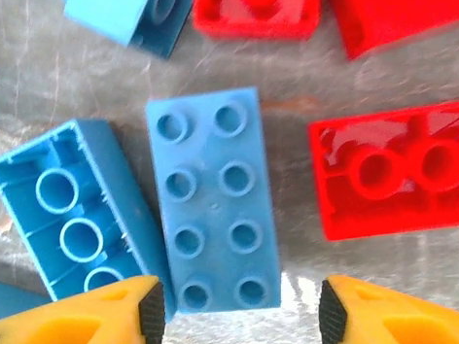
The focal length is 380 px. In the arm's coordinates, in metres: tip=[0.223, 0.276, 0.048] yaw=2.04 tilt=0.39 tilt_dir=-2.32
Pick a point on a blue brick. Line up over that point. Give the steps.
Blue brick: pixel (215, 201)
Going straight down, the gripper lands at: (248, 270)
Offset right in the image ≈ -0.009 m
Offset up in the image ≈ 0.020 m
Image right, in the arm's axes = (cos(yaw), sin(yaw)) = (cos(2.04), sin(2.04)) = (-0.452, 0.892)
Image up, in the arm's axes = (-sin(yaw), cos(yaw)) = (-0.892, -0.452)
Move = offset right × image right + offset up × image up = -0.009 × (-0.452, 0.892) + 0.020 × (-0.892, -0.452) = (-0.014, -0.017) m
New position = tip + move = (0.223, 0.276) + (-0.014, -0.017) = (0.209, 0.259) m
Length of the move = √((-0.014)² + (-0.017)²) = 0.022 m
Lined up to begin with (within 0.02 m)? 0.022 ≥ 0.02, so no
